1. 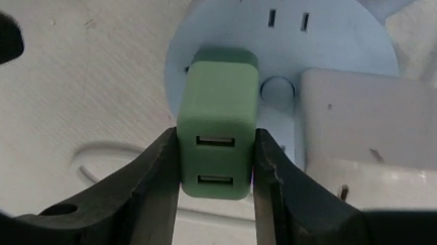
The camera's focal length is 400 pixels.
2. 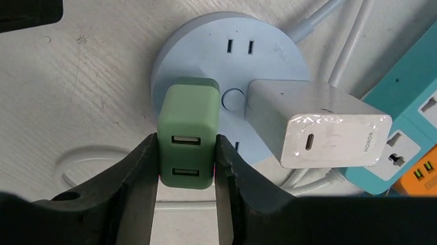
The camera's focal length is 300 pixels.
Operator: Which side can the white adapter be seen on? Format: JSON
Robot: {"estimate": "right"}
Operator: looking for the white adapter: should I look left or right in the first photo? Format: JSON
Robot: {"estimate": "right"}
